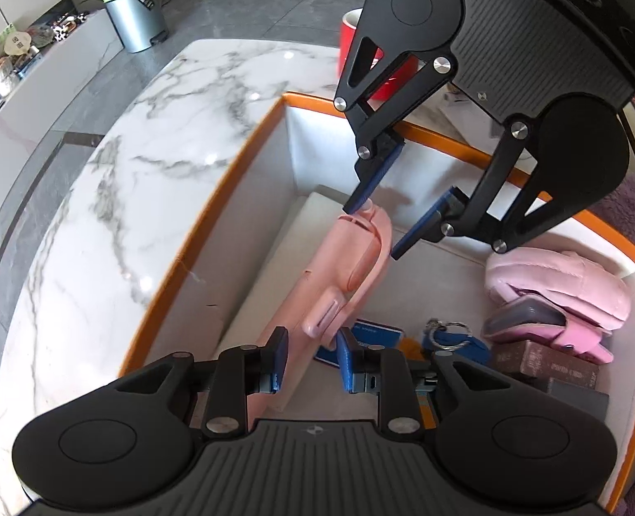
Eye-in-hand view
point 319,28 z-depth: 107 centimetres
point 235,409 vs point 254,188 closest: point 235,409
point 371,404 distance from viewpoint: 20 centimetres
range to point 110,117: 90 centimetres
point 371,404 to point 197,334 dist: 13 centimetres
sensor-to-point 449,147 distance: 16 centimetres
point 319,28 distance from point 110,117: 94 centimetres
point-to-point distance point 254,188–point 449,147: 12 centimetres
